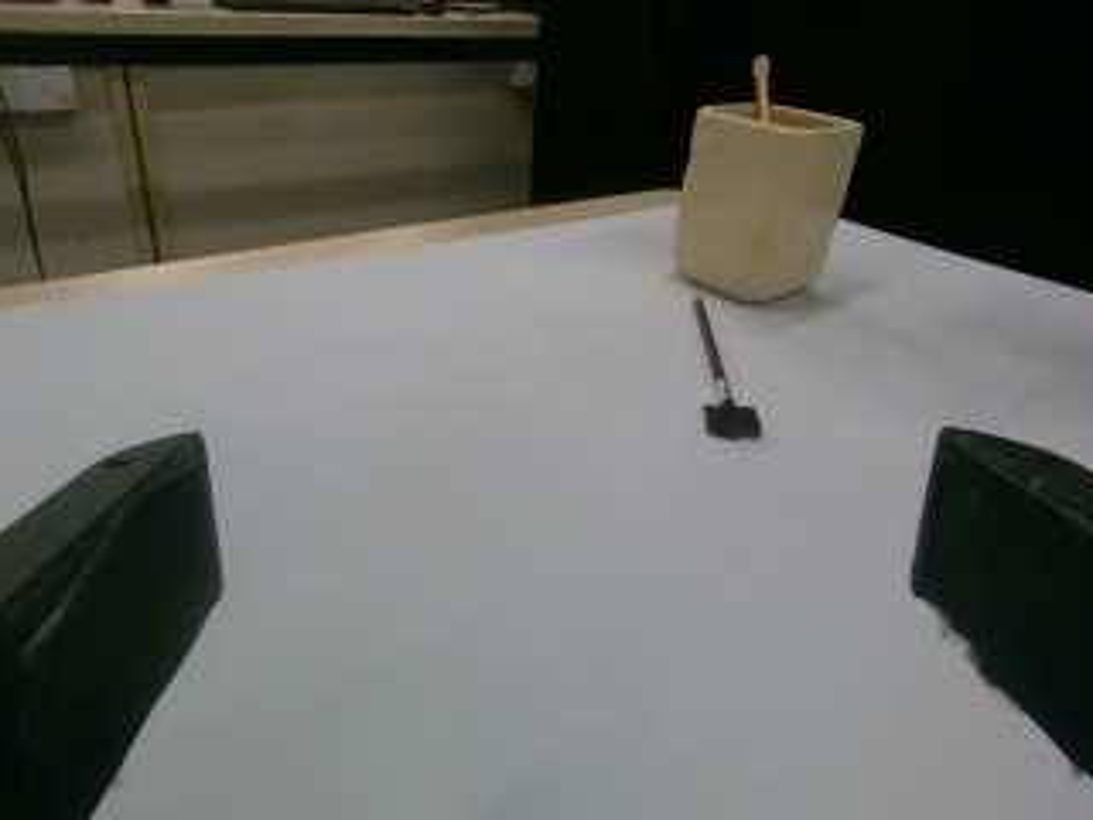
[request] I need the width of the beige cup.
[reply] 0.096 m
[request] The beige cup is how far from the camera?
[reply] 0.435 m
